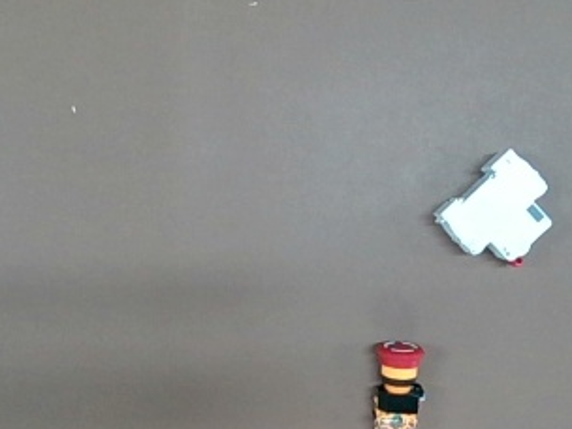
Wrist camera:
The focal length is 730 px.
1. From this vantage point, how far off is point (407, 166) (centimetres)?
60
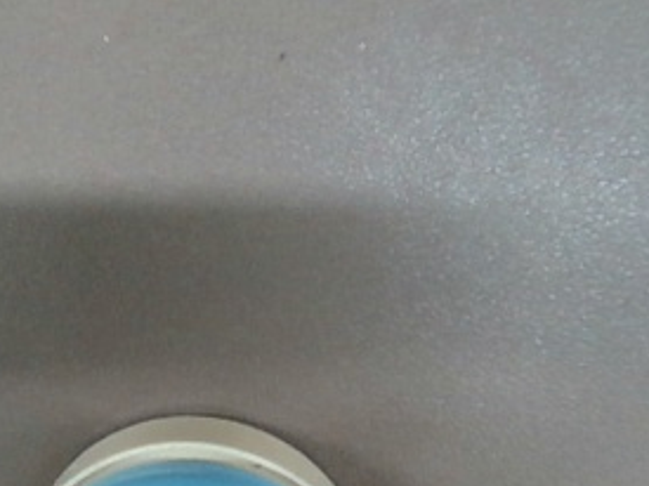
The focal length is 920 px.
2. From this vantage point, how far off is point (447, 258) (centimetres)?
15
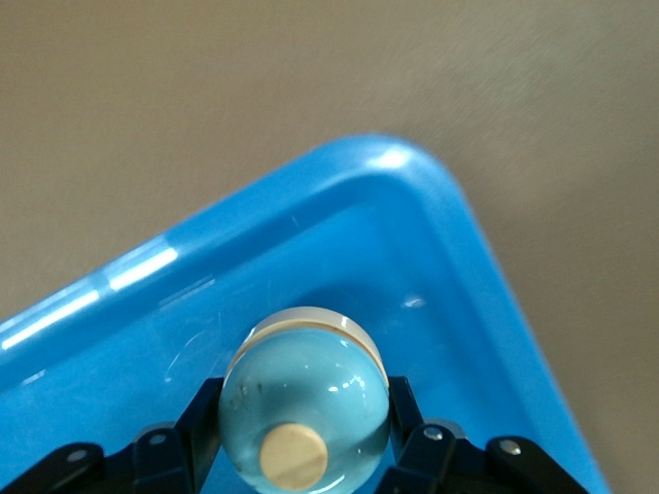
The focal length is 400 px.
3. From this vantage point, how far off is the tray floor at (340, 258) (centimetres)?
17
